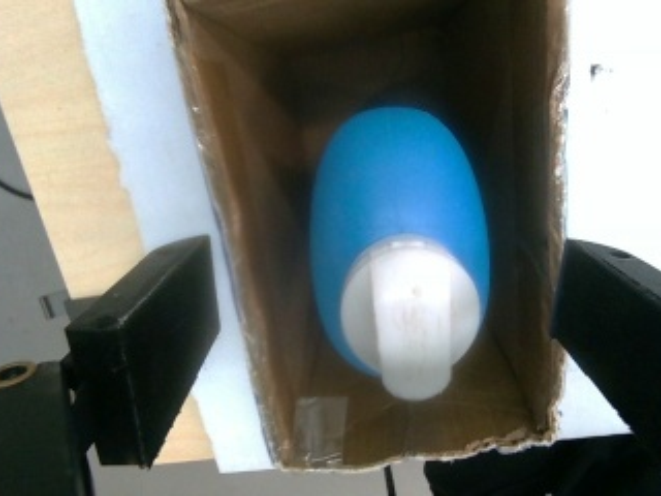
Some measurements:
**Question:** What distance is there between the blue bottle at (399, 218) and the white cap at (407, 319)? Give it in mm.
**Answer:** Around 31 mm, point to point.

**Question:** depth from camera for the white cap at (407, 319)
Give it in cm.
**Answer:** About 9.8 cm from the camera.

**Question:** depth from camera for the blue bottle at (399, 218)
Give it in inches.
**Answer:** I'd say 4.6 in.

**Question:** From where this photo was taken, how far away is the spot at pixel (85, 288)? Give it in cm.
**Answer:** 35.2 cm, roughly.

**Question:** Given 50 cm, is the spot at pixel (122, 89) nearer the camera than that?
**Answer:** yes

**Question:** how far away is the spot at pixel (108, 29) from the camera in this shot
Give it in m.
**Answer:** Looks like 0.284 m.

